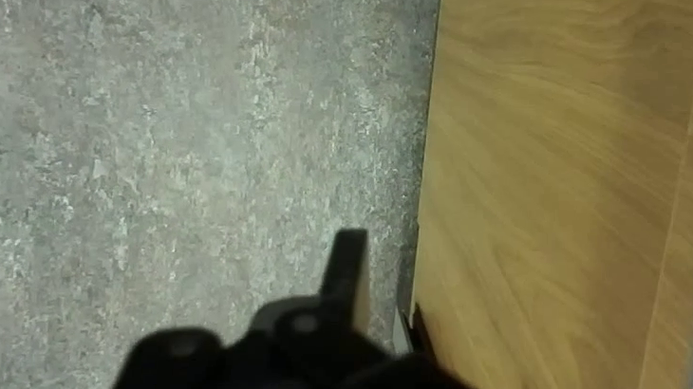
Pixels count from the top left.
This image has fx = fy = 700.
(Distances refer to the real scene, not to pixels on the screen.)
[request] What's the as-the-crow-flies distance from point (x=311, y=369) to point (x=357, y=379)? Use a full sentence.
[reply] The Euclidean distance from point (x=311, y=369) to point (x=357, y=379) measures 13 mm.
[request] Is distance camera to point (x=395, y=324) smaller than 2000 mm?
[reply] Yep.
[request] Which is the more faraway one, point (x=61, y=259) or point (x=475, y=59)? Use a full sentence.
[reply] Given point (x=61, y=259) and point (x=475, y=59), the farther one from the lens is point (x=61, y=259).
